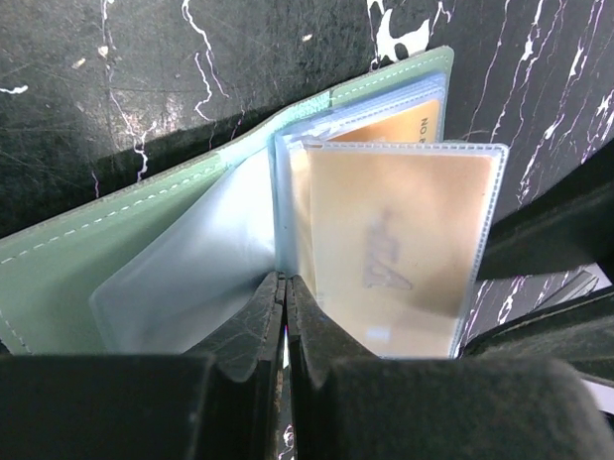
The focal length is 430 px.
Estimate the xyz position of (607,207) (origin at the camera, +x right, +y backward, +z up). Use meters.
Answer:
(0.094, -0.137, 0.007)

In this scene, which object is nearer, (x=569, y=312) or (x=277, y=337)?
(x=277, y=337)

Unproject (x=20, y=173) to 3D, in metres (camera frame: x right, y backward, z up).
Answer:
(-0.058, -0.084, 0.011)

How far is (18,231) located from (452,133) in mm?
166

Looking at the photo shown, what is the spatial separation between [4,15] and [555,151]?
11.98 inches

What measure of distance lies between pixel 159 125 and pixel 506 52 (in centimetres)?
16.1

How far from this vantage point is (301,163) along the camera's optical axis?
0.121 metres

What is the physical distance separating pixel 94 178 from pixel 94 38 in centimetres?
3.0

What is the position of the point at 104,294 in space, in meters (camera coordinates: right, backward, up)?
(-0.050, -0.103, -0.016)

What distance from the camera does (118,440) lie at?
0.029 metres

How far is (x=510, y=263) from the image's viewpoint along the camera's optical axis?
0.151 meters

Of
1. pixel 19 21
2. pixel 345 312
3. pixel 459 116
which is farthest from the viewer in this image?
pixel 459 116

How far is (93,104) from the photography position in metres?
0.088

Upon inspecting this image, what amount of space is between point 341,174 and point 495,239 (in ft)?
0.192

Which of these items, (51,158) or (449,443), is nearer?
(449,443)

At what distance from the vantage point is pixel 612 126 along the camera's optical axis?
35.0cm

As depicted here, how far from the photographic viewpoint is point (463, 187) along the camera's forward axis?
0.361 ft

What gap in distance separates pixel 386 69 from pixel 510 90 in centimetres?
9.8

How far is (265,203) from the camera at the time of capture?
12.5 cm

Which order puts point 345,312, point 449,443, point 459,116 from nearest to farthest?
point 449,443, point 345,312, point 459,116

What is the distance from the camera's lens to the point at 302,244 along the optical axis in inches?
5.28

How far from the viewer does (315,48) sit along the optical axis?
0.393 feet

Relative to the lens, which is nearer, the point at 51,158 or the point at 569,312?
the point at 51,158
